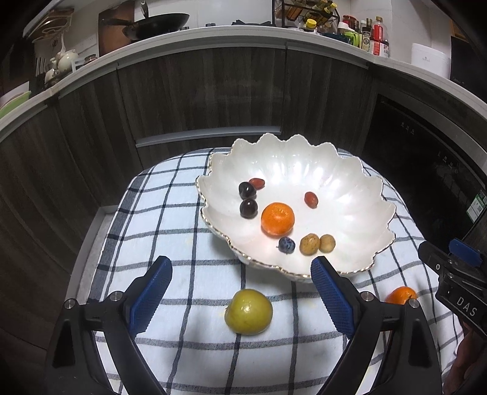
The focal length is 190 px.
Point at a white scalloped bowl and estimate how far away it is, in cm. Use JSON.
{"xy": [352, 211], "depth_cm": 26.8}
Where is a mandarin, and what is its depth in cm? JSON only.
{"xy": [278, 215], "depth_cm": 23.1}
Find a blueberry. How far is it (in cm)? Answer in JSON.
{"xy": [286, 246], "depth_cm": 22.3}
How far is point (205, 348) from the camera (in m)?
0.15
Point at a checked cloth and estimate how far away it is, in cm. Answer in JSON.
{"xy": [188, 346], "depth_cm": 15.2}
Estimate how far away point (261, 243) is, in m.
0.24
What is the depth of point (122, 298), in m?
0.07
